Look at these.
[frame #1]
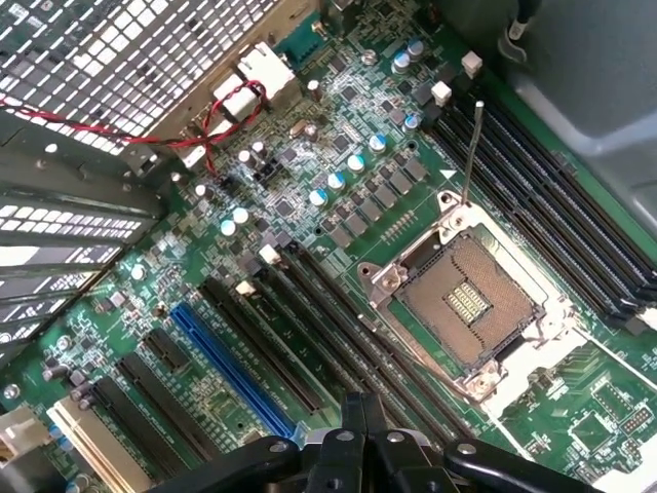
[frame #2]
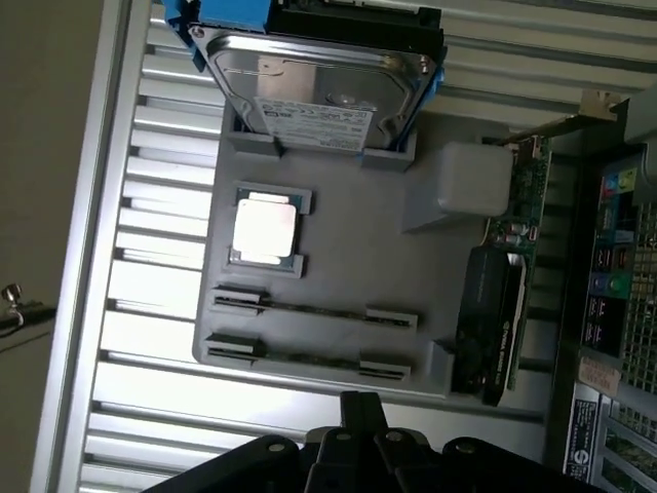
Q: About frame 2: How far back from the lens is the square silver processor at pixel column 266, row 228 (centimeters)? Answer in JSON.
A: {"result_cm": 28.9}
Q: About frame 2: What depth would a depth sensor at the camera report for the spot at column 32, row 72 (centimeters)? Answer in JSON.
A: {"result_cm": 117.9}
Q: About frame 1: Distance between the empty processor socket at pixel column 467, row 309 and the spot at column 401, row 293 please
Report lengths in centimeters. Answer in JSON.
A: {"result_cm": 3.6}
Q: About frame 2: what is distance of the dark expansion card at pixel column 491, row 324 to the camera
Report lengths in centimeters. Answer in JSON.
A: {"result_cm": 23.3}
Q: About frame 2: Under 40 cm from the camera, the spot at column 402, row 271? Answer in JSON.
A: {"result": true}
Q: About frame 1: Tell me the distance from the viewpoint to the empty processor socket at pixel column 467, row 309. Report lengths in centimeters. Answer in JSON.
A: {"result_cm": 21.1}
